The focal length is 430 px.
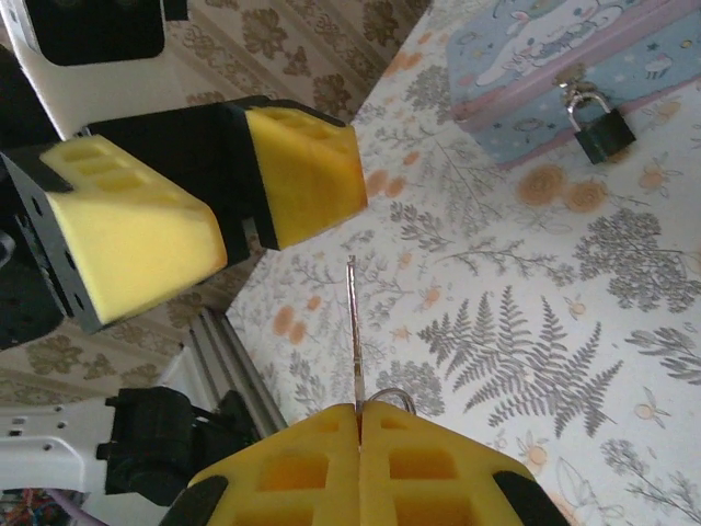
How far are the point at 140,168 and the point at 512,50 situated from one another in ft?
1.07

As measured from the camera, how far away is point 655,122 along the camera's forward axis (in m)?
0.31

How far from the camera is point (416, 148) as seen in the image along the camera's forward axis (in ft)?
1.63

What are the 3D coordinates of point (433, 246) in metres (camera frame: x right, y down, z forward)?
(0.076, -0.016, 0.410)

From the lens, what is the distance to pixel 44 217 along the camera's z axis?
0.11m

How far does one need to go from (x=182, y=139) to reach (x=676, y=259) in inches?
11.26

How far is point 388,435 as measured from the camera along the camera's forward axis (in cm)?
7.5

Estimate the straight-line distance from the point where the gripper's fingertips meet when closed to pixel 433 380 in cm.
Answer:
26.6

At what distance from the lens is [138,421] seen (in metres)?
0.37

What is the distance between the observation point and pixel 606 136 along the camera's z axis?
310mm

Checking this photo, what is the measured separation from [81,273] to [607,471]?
0.902 feet

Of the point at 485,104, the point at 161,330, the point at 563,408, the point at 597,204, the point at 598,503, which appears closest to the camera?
the point at 598,503

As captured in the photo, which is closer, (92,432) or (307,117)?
(307,117)

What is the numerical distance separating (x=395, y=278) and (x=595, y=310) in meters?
0.19

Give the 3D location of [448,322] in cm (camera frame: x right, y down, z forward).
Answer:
(8.0, 5.0, 36.0)

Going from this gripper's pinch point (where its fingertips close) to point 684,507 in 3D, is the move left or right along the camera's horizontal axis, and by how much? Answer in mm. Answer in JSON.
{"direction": "right", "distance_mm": 164}

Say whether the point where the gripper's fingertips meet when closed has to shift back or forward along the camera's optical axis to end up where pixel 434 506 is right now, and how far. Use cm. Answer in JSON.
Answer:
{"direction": "back", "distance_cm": 3.5}

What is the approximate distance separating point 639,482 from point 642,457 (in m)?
0.01

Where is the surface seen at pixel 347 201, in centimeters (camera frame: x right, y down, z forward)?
(-0.2, -2.1, 14.5)

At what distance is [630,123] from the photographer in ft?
1.06

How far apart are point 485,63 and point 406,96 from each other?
219 millimetres

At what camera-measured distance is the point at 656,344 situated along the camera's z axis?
0.817 feet

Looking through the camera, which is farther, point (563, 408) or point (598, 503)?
point (563, 408)

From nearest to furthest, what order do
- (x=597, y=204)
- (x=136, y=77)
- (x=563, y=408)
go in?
1. (x=136, y=77)
2. (x=563, y=408)
3. (x=597, y=204)

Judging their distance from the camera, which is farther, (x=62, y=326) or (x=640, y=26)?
(x=62, y=326)

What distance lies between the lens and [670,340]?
0.24 m

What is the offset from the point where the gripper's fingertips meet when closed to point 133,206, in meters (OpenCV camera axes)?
(-0.052, -0.049, 0.005)
